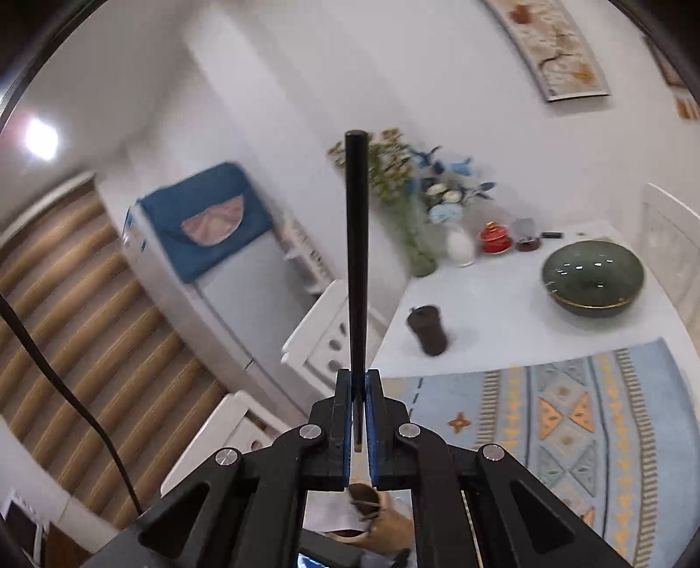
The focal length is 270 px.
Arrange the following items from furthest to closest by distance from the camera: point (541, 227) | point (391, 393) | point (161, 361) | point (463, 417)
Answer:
point (161, 361) → point (541, 227) → point (391, 393) → point (463, 417)

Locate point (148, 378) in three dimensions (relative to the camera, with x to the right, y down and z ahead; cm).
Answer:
(-114.3, 38.3, 117.3)

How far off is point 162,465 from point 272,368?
0.976m

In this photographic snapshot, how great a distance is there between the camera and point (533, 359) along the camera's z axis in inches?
16.95

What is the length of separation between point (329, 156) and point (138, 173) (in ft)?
5.618

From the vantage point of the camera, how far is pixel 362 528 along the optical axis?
0.797ft

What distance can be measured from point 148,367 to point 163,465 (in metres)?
0.584

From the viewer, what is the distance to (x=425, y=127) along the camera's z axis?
69.8cm

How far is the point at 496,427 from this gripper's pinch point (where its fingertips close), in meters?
0.373

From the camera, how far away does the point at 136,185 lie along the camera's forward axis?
141.6cm

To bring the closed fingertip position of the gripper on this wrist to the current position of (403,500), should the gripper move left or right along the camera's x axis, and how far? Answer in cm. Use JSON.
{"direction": "right", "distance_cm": 8.0}

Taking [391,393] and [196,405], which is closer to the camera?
[391,393]

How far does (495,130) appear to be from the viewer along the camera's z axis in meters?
0.610

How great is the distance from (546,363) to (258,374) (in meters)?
1.014

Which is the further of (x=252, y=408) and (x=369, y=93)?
(x=369, y=93)

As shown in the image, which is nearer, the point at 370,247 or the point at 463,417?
the point at 463,417

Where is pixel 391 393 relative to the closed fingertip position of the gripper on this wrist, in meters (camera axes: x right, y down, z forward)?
(0.086, 0.146, 0.440)

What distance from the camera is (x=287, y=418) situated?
1146 mm

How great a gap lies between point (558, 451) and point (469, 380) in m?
0.240

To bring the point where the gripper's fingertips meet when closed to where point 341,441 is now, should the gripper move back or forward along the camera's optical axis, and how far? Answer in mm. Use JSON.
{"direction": "back", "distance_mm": 51}

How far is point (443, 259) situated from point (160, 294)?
122.7 centimetres

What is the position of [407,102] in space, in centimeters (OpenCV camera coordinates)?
(17.9, -66.7, 66.2)

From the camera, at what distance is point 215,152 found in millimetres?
1047

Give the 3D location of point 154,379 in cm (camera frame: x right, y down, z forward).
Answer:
(-112.3, 39.4, 119.9)

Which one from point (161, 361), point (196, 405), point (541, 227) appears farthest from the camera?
point (196, 405)

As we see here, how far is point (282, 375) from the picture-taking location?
3.769 feet

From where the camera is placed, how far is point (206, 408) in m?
1.398
